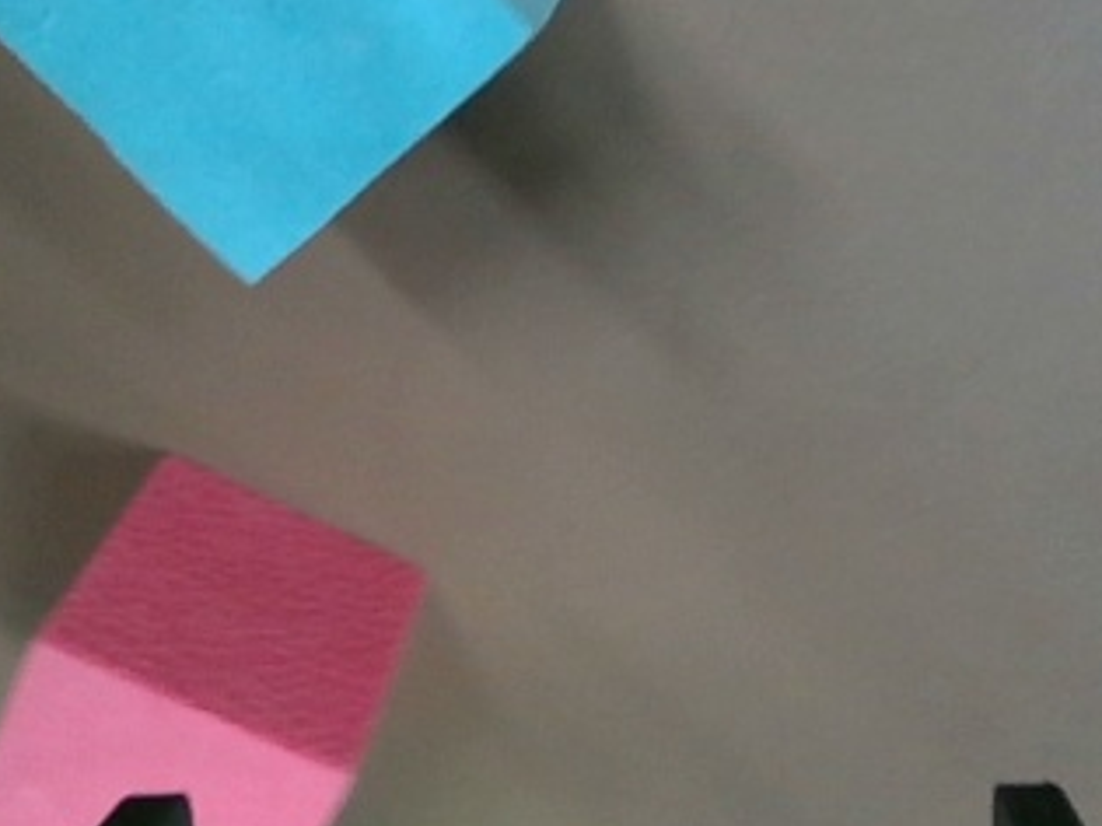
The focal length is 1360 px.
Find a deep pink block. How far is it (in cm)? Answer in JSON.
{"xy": [215, 663], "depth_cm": 24.0}
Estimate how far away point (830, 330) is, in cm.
25.9
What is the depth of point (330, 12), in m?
0.173
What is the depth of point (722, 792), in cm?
31.3
